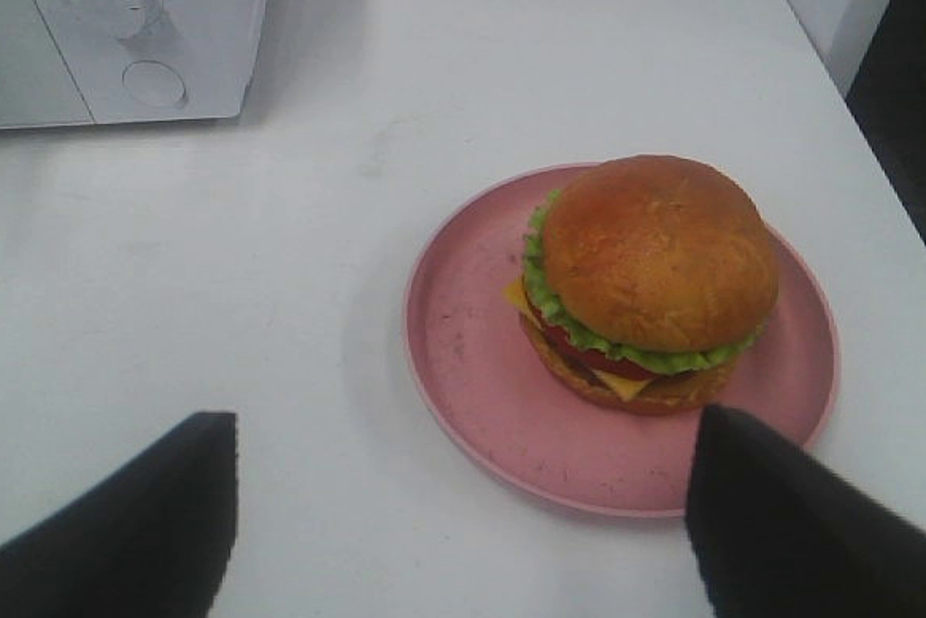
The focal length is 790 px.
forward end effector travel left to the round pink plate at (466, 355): 10 inches
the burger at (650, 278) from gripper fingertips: 9 inches
